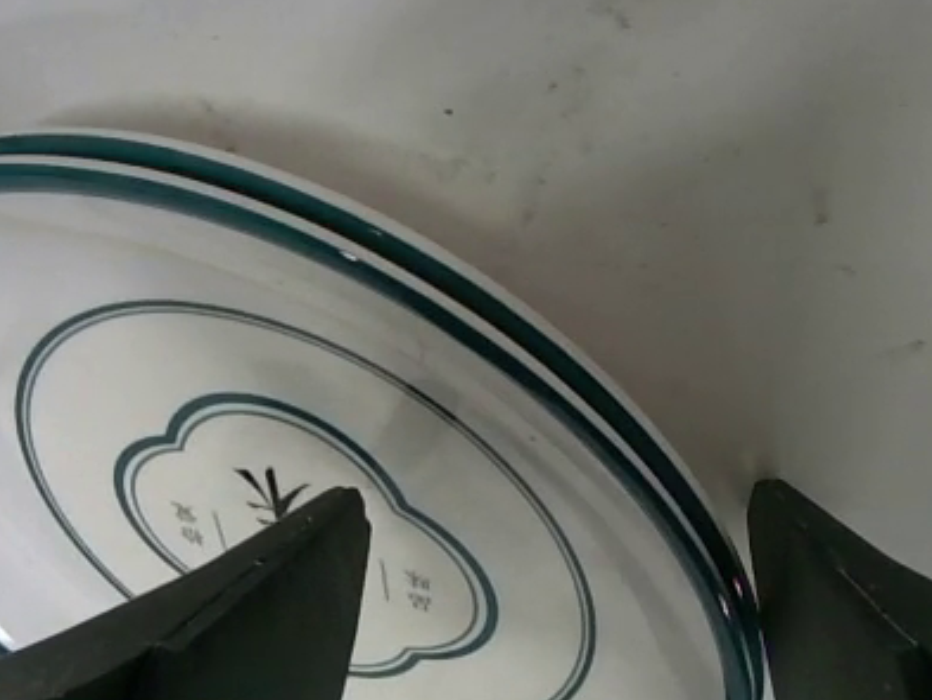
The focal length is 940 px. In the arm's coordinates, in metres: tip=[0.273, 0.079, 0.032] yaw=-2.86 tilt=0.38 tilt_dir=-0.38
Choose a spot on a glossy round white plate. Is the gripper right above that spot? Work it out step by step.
Glossy round white plate: at (539, 518)
Spot straight below the gripper: (558, 500)
Offset right in the picture ≈ -0.004 m
Offset up in the picture ≈ -0.006 m
Picture right, in the arm's axes = (cos(yaw), sin(yaw)) = (cos(-2.86), sin(-2.86)) = (-0.961, -0.278)
Picture up, in the arm's axes = (-sin(yaw), cos(yaw)) = (0.278, -0.961)
Move = offset right × picture right + offset up × picture up = -0.004 × (-0.961, -0.278) + (-0.006) × (0.278, -0.961) = (0.002, 0.007) m
Target = tip + move = (0.273, 0.079) + (0.002, 0.007) = (0.275, 0.086) m
Distance to move = √(0.002² + 0.007²) = 0.007 m
Lined up (within 0.02 m)? 0.007 < 0.02, so yes
